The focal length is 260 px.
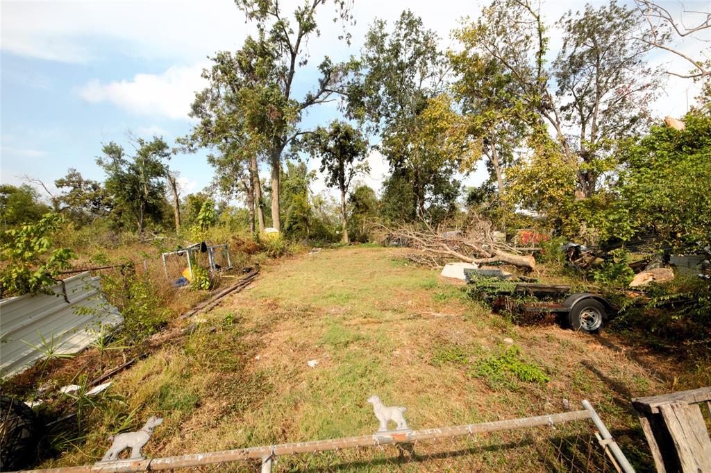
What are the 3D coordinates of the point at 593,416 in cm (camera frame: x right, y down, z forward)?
(158, 120, 172)

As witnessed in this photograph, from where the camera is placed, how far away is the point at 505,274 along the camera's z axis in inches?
285

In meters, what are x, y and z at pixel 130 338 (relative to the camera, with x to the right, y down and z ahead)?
(-3.65, 1.65, 4.20)

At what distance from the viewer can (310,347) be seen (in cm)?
427

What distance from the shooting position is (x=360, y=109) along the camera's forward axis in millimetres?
17984

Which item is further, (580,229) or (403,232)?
(403,232)

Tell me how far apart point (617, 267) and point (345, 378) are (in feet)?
24.6

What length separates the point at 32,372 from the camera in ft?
11.3

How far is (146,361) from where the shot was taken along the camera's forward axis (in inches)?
146

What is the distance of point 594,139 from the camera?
1452 cm

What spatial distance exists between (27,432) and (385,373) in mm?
3458

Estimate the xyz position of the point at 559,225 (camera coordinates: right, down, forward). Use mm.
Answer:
(7916, -418, 10039)

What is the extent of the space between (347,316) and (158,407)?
10.8 feet

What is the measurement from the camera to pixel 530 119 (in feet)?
37.7

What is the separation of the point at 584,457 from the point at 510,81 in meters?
17.5

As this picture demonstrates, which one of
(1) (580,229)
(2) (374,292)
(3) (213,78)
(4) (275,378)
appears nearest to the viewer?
(4) (275,378)

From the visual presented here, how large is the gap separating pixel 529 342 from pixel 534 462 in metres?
2.34

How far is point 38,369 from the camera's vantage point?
353 cm

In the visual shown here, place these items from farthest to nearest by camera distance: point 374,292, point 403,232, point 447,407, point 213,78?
point 213,78 > point 403,232 > point 374,292 > point 447,407

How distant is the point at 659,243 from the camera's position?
15.4 ft

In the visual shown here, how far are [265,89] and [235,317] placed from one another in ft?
49.8

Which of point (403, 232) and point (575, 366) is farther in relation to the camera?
point (403, 232)

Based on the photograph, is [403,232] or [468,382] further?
[403,232]
